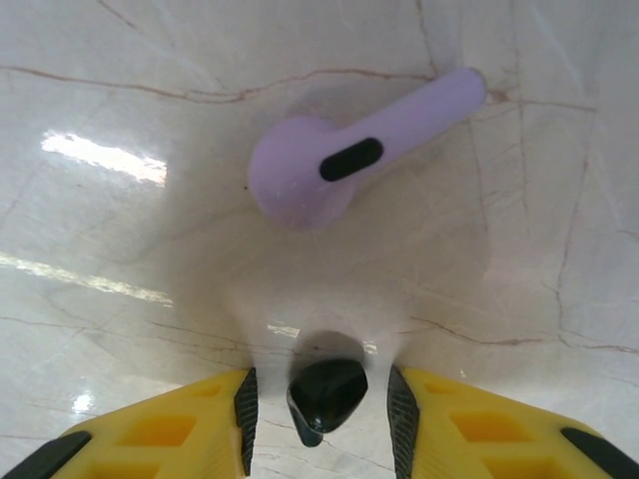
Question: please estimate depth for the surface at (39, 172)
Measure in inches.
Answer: 2.4in or so.

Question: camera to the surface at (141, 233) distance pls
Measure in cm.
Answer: That's 6.8cm.

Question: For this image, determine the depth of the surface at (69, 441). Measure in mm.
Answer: I'd say 60mm.

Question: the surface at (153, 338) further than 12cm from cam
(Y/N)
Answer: N

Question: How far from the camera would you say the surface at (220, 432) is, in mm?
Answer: Estimated at 65mm.

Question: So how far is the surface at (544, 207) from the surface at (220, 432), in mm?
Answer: Straight line: 65mm.

